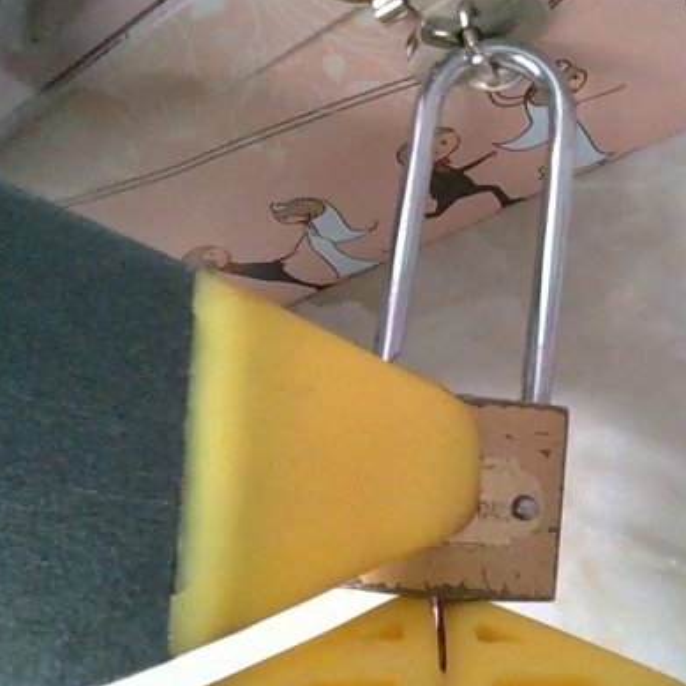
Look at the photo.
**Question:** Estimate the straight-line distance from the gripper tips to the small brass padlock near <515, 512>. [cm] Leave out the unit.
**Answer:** 2.0

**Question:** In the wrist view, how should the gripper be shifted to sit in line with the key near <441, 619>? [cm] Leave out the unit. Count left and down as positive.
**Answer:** 0.0, -1.0

